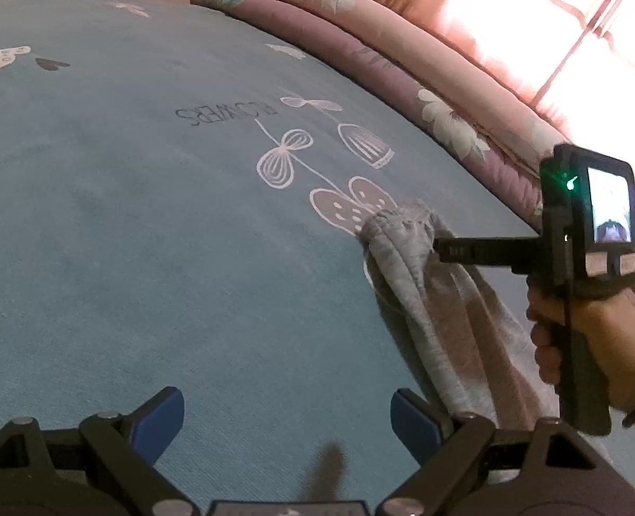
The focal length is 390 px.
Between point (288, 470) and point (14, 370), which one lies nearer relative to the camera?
point (14, 370)

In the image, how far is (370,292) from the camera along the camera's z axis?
26.7cm

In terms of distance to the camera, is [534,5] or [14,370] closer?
[14,370]

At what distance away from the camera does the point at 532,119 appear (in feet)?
2.22

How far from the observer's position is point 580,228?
0.19 metres

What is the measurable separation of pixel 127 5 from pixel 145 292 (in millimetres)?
662

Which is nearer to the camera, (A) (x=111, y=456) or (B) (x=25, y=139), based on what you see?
(A) (x=111, y=456)

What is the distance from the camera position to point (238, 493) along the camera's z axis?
0.13 metres

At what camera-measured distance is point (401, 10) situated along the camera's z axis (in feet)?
6.18

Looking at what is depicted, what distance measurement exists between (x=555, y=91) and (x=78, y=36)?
2.12 metres

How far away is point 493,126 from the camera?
70.5 centimetres

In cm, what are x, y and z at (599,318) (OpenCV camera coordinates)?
(17.9, 3.2, 19.8)

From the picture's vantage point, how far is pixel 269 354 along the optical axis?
7.43 inches

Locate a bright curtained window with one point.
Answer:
[583,25]

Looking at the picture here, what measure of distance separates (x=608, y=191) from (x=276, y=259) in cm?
21.9

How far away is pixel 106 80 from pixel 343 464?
36.7cm

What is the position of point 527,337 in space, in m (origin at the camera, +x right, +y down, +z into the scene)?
(0.203, 0.071, 0.332)

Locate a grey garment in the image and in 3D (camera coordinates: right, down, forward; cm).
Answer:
(445, 325), at (9.3, 4.7, 26.8)

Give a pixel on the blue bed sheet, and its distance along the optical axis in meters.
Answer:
(82, 236), 0.178 meters

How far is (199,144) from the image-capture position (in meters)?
0.29
